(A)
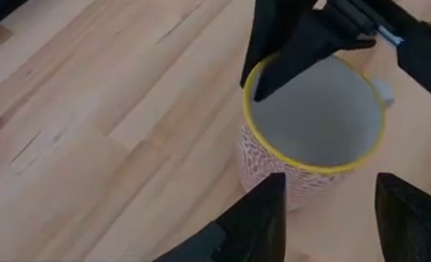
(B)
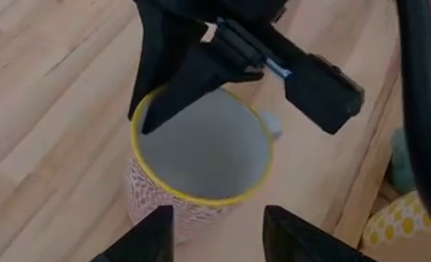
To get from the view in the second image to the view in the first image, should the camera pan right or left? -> left
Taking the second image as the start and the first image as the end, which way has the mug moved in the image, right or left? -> right
